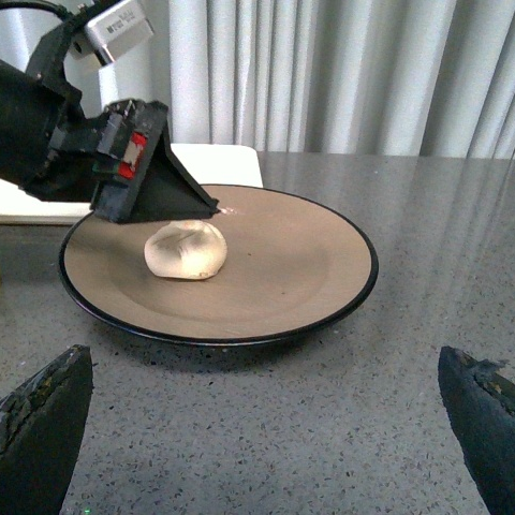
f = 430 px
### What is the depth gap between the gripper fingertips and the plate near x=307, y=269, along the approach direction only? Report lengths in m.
0.198 m.

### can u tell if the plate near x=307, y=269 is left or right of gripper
Right.

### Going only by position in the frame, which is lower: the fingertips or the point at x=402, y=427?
The point at x=402, y=427.

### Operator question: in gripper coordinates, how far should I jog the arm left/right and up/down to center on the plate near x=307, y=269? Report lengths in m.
0.055 m right, then 0.094 m down.

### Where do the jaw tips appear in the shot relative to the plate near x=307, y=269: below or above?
Below.

